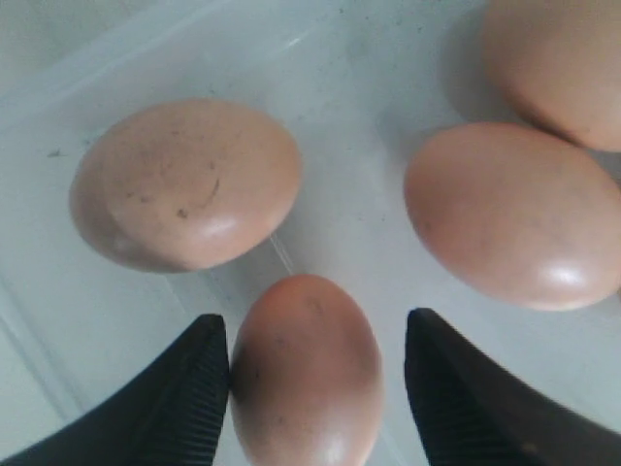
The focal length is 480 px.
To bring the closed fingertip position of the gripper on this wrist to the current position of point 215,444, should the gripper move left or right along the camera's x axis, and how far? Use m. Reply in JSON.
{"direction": "left", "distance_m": 0.022}

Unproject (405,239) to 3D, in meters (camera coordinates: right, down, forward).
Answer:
(0.031, 0.008, 0.155)

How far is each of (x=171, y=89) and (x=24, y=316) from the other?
0.093m

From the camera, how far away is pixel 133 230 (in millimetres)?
107

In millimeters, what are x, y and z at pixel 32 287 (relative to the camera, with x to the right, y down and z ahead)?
(-93, 25, 163)

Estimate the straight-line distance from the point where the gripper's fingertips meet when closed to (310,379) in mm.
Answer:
11

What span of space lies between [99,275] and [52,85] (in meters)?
0.062

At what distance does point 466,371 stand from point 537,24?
7.8cm

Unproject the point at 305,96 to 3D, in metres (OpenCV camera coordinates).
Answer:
(-0.001, -0.037, 0.148)

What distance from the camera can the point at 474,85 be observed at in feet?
0.480

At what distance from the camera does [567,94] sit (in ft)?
0.360

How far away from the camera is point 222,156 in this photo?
109 mm

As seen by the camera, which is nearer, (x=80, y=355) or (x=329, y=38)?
(x=329, y=38)

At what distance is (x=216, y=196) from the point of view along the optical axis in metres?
0.107

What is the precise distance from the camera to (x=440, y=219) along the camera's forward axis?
0.375 feet

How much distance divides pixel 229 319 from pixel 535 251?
9.9 centimetres

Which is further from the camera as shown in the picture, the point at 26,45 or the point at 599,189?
the point at 26,45

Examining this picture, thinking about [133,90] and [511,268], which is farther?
[133,90]

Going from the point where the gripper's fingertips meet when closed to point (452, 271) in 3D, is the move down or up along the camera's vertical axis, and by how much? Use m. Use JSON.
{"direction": "up", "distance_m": 0.020}

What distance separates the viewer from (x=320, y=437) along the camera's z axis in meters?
0.107

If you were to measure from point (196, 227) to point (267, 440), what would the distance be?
0.051 m

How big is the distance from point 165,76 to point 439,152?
0.286 ft

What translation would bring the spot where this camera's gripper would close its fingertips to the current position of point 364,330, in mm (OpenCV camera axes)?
(13, -4, 5)

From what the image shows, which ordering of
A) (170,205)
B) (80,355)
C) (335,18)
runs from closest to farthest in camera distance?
(170,205) < (335,18) < (80,355)

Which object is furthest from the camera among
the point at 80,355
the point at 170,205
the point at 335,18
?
the point at 80,355

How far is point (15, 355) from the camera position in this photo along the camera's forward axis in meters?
0.168

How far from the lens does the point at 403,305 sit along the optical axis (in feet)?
0.522
